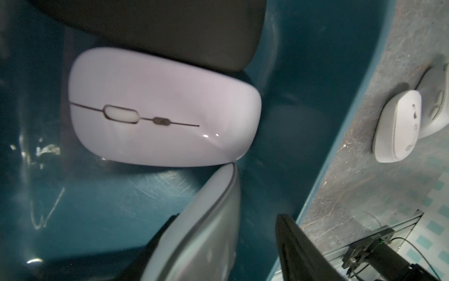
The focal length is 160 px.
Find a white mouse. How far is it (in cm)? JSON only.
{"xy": [165, 107], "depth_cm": 8.2}
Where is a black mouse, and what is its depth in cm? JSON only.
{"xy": [170, 29], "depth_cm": 7.2}
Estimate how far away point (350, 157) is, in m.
0.22
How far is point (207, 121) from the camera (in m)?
0.09
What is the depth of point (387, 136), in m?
0.21
